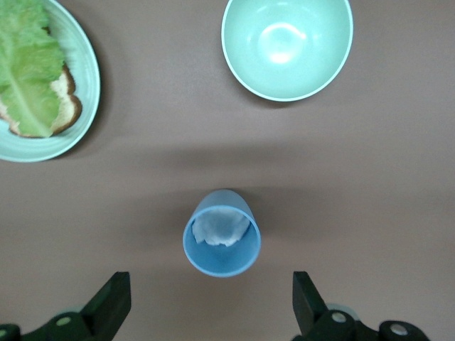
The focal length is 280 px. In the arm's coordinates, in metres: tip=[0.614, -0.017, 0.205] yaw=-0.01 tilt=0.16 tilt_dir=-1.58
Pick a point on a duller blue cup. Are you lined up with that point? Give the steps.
Duller blue cup: at (223, 220)
Going straight down, the gripper lands at: (219, 204)
Gap right in the image ~ 0.002 m
Gap up in the image ~ -0.040 m
Image right, in the arm's axes = (cos(yaw), sin(yaw)) = (cos(-0.01), sin(-0.01)) = (1.000, -0.010)
Image up, in the arm's axes = (-sin(yaw), cos(yaw)) = (0.010, 1.000)
Move = gap right * image right + gap up * image up = 0.002 * (1.000, -0.010) + (-0.040) * (0.010, 1.000) = (0.002, -0.040) m
New position = tip + move = (0.614, -0.017) + (0.002, -0.040) = (0.616, -0.057) m
Length of the move = sqrt(0.002**2 + (-0.040)**2) = 0.040 m
Lined up (within 0.02 m)? 0.040 >= 0.02, so no
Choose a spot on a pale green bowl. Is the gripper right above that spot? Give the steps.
Pale green bowl: at (286, 47)
Going straight down, the gripper lands at: (219, 204)
Gap right in the image ~ 0.082 m
Gap up in the image ~ 0.165 m
Image right, in the arm's axes = (cos(yaw), sin(yaw)) = (cos(-0.01), sin(-0.01)) = (1.000, -0.010)
Image up, in the arm's axes = (-sin(yaw), cos(yaw)) = (0.010, 1.000)
Move = gap right * image right + gap up * image up = 0.082 * (1.000, -0.010) + 0.165 * (0.010, 1.000) = (0.084, 0.164) m
New position = tip + move = (0.614, -0.017) + (0.084, 0.164) = (0.698, 0.147) m
Length of the move = sqrt(0.084**2 + 0.164**2) = 0.184 m
Lined up (within 0.02 m)? 0.184 >= 0.02, so no
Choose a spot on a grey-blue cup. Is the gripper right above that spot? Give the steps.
Grey-blue cup: at (218, 261)
Going straight down, the gripper lands at: (219, 204)
Gap right in the image ~ -0.003 m
Gap up in the image ~ -0.073 m
Image right, in the arm's axes = (cos(yaw), sin(yaw)) = (cos(-0.01), sin(-0.01)) = (1.000, -0.010)
Image up, in the arm's axes = (-sin(yaw), cos(yaw)) = (0.010, 1.000)
Move = gap right * image right + gap up * image up = -0.003 * (1.000, -0.010) + (-0.073) * (0.010, 1.000) = (-0.004, -0.073) m
New position = tip + move = (0.614, -0.017) + (-0.004, -0.073) = (0.610, -0.090) m
Length of the move = sqrt((-0.004)**2 + (-0.073)**2) = 0.073 m
Lined up (within 0.02 m)? 0.073 >= 0.02, so no
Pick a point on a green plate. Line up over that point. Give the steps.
Green plate: at (19, 149)
Going straight down, the gripper lands at: (219, 204)
Gap right in the image ~ -0.255 m
Gap up in the image ~ 0.051 m
Image right, in the arm's axes = (cos(yaw), sin(yaw)) = (cos(-0.01), sin(-0.01)) = (1.000, -0.010)
Image up, in the arm's axes = (-sin(yaw), cos(yaw)) = (0.010, 1.000)
Move = gap right * image right + gap up * image up = -0.255 * (1.000, -0.010) + 0.051 * (0.010, 1.000) = (-0.254, 0.054) m
New position = tip + move = (0.614, -0.017) + (-0.254, 0.054) = (0.360, 0.037) m
Length of the move = sqrt((-0.254)**2 + 0.054**2) = 0.260 m
Already lined up (within 0.02 m)? 0.260 >= 0.02, so no
